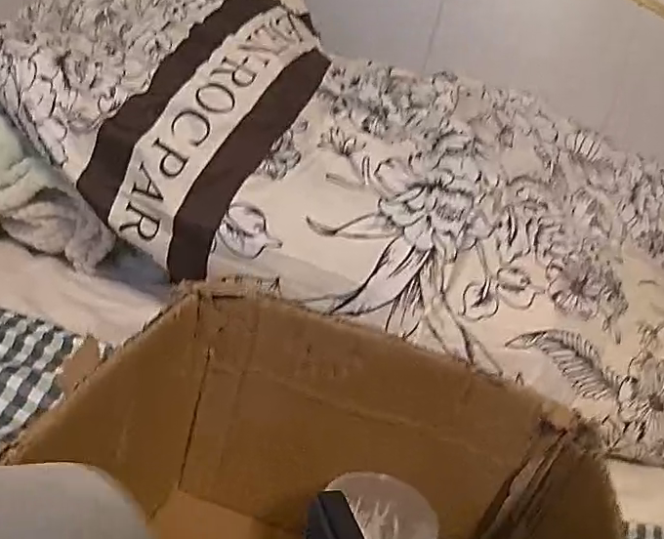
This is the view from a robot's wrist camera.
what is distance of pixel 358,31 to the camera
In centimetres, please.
Roughly 118.8 centimetres.
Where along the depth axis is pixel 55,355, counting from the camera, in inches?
17.1 inches from the camera.
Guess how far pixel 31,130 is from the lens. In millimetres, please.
Depth: 506 millimetres.
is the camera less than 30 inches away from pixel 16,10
no
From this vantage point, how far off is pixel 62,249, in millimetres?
About 591 millimetres.
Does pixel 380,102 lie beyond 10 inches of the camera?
yes
